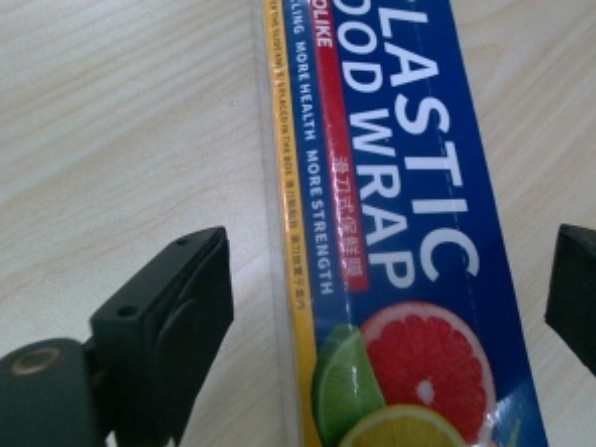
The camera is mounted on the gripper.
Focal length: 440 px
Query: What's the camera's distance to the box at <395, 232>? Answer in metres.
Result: Around 0.090 m.
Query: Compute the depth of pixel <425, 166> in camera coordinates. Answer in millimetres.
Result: Around 96 mm.
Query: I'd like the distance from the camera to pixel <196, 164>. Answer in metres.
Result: Around 0.151 m.
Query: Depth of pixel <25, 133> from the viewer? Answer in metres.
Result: Around 0.150 m.
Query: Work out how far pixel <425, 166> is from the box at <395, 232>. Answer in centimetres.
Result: Around 1.8 cm.
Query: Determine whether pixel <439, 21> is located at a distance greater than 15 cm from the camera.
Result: No.
